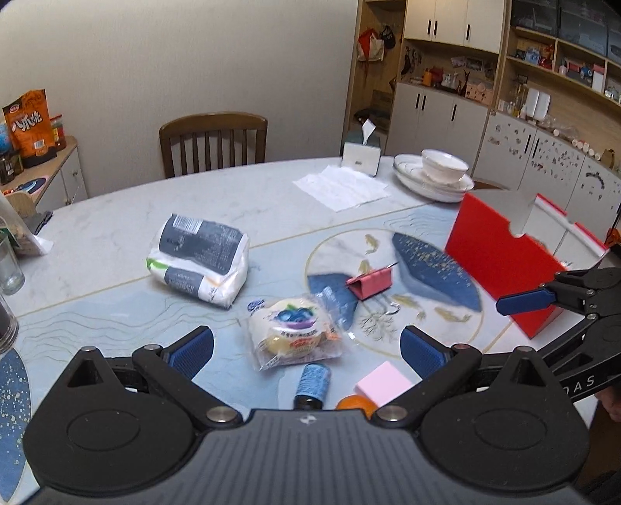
Is the tissue box near 363,158 farther from the camera or closer to it than the blue label near 315,376? Answer: farther
In screen terms, is the tissue box near 363,158 up or down from the blue label near 315,376? Answer: up
In this gripper camera view, is the blue label near 315,376 too wide to fit between fingers that open to 2 in? Answer: no
